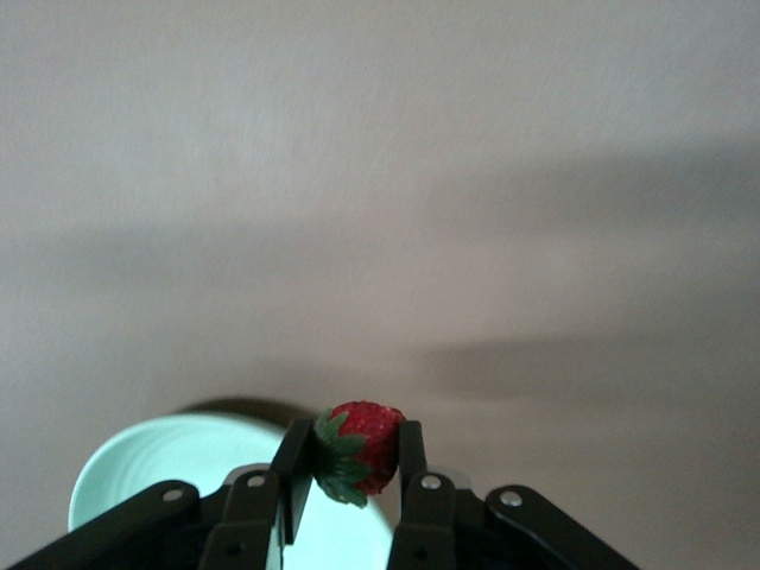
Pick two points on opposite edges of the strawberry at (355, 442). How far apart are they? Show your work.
Physical size ≈ 3.2 cm
Edges: (346, 503), (362, 402)
Apparent size = √((362 - 346)² + (503 - 402)²) = 102 px
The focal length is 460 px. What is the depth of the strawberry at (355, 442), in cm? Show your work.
Distance from the camera = focal length × physical size / apparent size = 460 × 3.2 / 102 = 14.4 cm
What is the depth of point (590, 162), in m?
0.192
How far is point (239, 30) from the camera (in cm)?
20.0
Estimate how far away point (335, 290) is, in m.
0.226
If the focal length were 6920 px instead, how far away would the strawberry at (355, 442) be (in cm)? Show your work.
Distance from the camera = focal length × physical size / apparent size = 6920 × 3.2 / 102 = 217.1 cm
